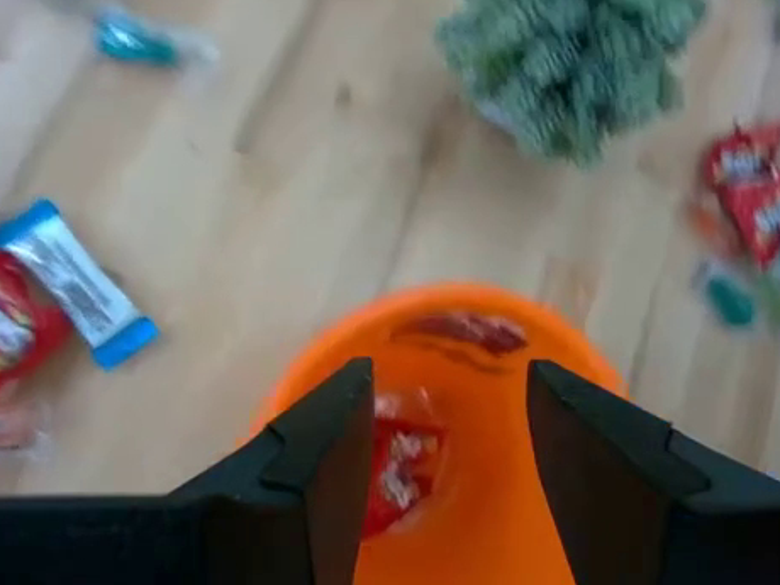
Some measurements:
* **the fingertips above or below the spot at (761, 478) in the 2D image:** above
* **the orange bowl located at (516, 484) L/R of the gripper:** right
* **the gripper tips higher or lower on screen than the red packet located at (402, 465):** higher
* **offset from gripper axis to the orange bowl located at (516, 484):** right 5.0 cm / down 14.5 cm
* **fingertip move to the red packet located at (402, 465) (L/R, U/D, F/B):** left 1.1 cm / down 14.9 cm / forward 16.6 cm
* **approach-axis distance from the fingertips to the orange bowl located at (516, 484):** 14.5 cm
